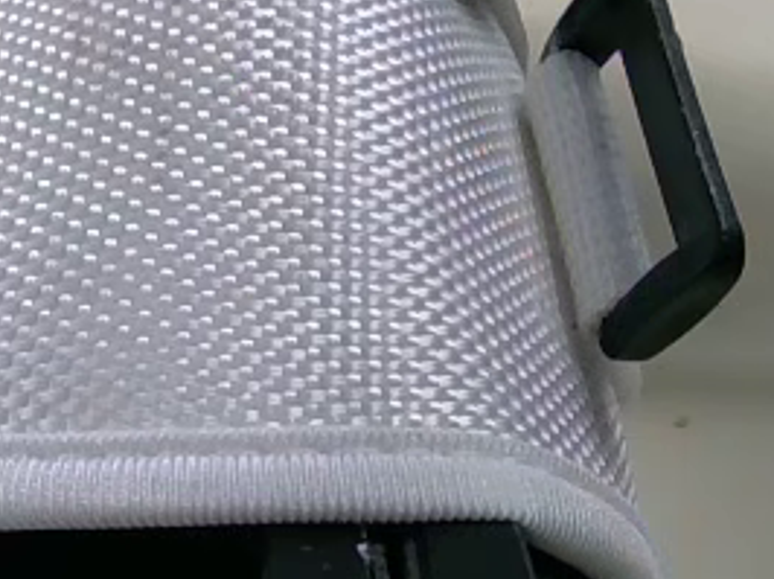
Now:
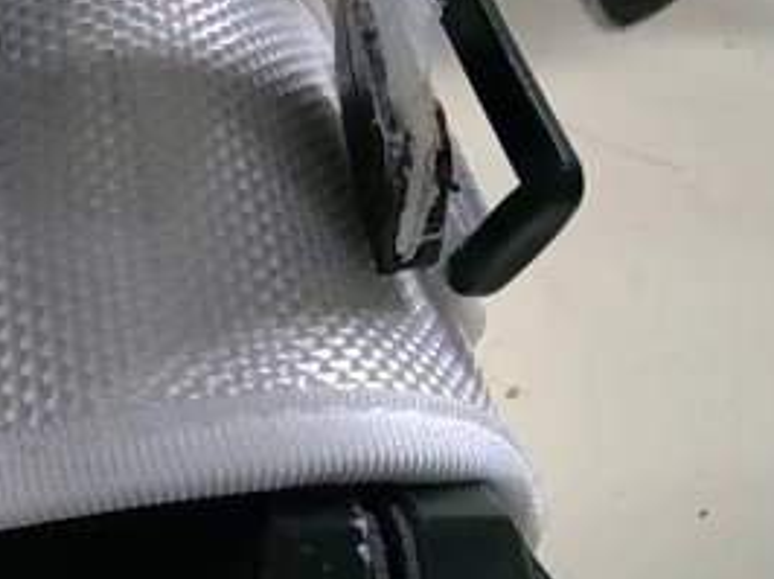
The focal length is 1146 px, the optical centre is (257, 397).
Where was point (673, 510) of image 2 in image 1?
out of view
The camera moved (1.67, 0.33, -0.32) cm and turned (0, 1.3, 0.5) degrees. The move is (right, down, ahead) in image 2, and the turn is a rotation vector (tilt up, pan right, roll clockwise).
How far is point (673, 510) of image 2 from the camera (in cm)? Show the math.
Match in image 1: out of view, so can't triangulate
Depth by eye ≈ 13.2 cm
